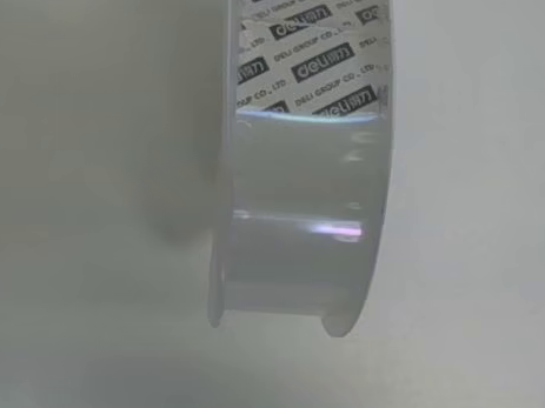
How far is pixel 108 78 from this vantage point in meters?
0.258

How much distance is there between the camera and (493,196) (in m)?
0.270

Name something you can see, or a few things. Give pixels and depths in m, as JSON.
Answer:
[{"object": "spool", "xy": [305, 131], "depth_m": 0.159}]

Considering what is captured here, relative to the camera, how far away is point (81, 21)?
25.7 cm

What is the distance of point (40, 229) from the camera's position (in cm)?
25.6

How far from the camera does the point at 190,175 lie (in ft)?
0.855

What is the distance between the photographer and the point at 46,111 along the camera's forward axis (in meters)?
0.256

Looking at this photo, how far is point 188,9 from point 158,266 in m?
0.087

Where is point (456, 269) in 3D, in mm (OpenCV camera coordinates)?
(63, 23, 270)

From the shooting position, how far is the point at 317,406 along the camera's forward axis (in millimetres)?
265

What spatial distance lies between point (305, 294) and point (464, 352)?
11.2 cm

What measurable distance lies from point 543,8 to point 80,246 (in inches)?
6.90

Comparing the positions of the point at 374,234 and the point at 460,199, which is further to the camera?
the point at 460,199

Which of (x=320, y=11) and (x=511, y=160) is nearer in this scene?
(x=320, y=11)

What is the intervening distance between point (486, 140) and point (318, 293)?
4.64 inches

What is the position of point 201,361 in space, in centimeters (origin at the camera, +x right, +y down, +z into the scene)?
(-2.5, 5.5, 26.1)

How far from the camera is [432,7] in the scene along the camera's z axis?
0.268 metres
